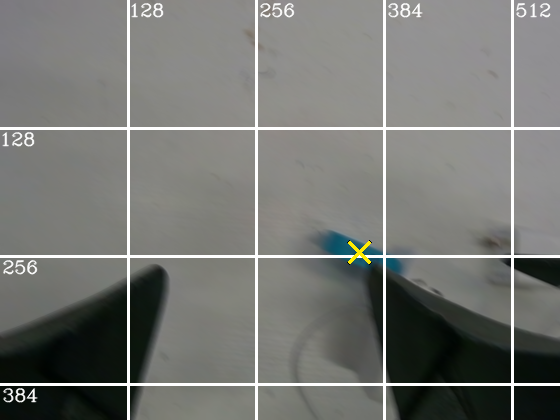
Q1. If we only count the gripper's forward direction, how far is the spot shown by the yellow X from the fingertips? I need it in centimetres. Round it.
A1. Around 6 centimeters forward.

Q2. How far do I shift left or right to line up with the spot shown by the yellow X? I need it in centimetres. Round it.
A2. Something like 6 centimeters to the right.

